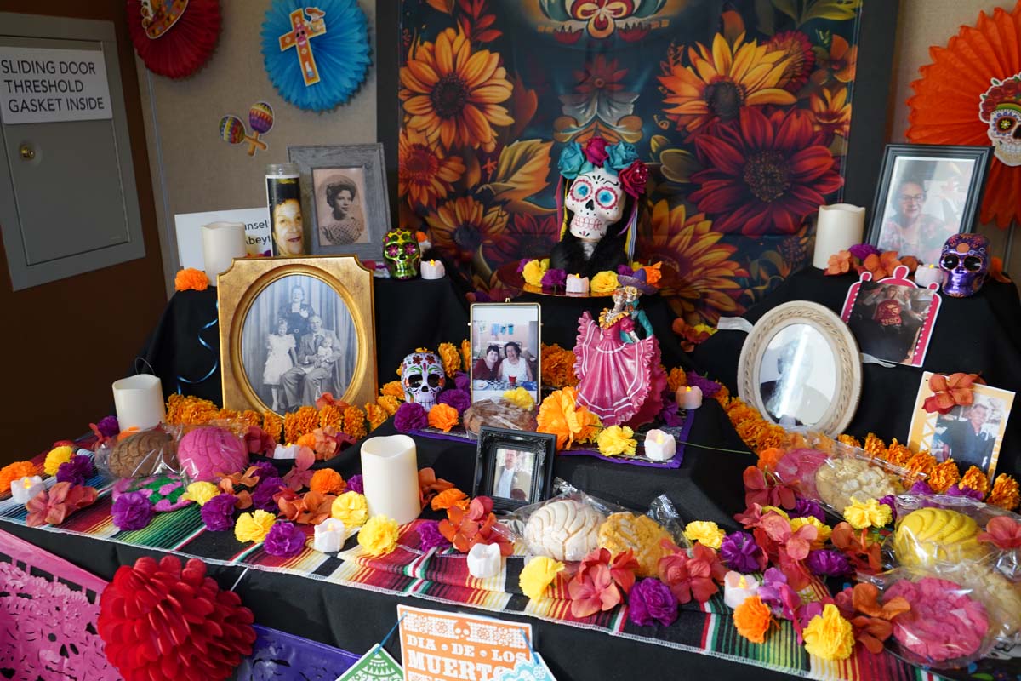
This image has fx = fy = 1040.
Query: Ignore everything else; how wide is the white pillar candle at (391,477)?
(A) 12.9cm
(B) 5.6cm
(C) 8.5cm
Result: (C) 8.5cm
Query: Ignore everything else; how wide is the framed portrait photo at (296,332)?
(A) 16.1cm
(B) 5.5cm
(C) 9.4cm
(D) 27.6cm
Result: (D) 27.6cm
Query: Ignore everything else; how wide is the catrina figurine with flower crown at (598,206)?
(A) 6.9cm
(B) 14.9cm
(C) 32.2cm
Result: (B) 14.9cm
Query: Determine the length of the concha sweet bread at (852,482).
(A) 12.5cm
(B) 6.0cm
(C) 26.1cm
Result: (A) 12.5cm
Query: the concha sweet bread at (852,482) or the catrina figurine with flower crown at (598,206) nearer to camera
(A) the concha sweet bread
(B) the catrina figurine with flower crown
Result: (A) the concha sweet bread
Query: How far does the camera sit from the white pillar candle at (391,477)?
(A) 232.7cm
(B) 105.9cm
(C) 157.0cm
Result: (C) 157.0cm
